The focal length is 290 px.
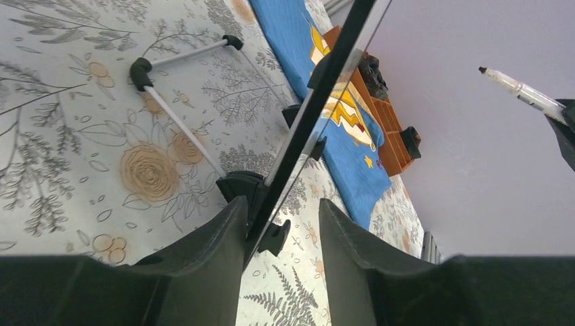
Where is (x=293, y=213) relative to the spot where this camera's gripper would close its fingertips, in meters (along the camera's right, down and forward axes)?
(0.007, 0.031, 0.154)

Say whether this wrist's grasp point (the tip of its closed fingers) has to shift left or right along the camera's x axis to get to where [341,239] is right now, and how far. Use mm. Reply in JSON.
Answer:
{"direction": "right", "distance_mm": 18}

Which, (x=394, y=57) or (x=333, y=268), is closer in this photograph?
(x=333, y=268)

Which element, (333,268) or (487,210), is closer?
(333,268)

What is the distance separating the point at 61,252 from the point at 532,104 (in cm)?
30.6

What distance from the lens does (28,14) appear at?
16.1 centimetres

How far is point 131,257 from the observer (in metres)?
0.157

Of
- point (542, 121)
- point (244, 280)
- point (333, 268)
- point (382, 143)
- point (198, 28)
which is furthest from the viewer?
point (542, 121)

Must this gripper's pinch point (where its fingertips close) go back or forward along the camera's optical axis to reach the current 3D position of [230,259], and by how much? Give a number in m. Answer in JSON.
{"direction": "back", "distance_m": 0.052}

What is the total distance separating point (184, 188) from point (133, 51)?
107 millimetres

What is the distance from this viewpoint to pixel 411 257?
75 millimetres

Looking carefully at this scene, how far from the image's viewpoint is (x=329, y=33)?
641 mm

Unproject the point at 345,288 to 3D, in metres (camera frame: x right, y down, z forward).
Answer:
(0.016, 0.034, 0.080)

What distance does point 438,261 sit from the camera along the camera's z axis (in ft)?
2.621

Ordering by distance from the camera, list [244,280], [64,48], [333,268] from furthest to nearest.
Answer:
[244,280], [64,48], [333,268]

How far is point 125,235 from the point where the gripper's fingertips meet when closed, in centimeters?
9.0

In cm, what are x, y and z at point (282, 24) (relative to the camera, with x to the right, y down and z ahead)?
(-1.0, -22.0, 45.3)

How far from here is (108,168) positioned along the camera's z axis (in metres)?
0.165

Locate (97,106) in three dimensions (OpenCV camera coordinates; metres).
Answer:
(-0.115, -0.035, 0.173)

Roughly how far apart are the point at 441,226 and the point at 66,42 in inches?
36.78

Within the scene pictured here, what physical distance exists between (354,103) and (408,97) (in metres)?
0.333

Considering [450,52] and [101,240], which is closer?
[101,240]

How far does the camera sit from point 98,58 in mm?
186

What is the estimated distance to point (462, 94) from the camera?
77.2 cm

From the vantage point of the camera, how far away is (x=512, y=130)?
0.738m

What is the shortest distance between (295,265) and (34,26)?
0.252 m

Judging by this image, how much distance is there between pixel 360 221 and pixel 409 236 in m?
0.307
